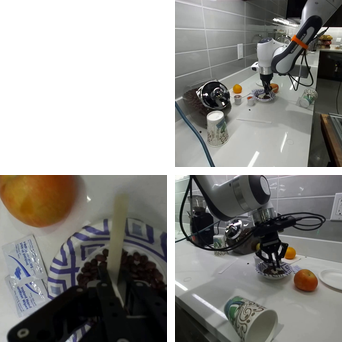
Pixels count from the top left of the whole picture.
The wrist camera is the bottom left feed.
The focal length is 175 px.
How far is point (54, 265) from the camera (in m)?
0.183
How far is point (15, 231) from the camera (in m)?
0.224
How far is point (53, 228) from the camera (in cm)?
21.2
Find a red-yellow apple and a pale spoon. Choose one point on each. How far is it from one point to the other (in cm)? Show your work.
Red-yellow apple: at (37, 196), depth ≈ 14.7 cm
Pale spoon: at (119, 225), depth ≈ 14.8 cm
Offset in the image plane ≈ 7.3 cm
Depth offset = 14.8 − 14.7 = 0.1 cm
Distance = √(offset in the image plane² + depth offset²) = √(7.3² + 0.1²) = 7.3 cm
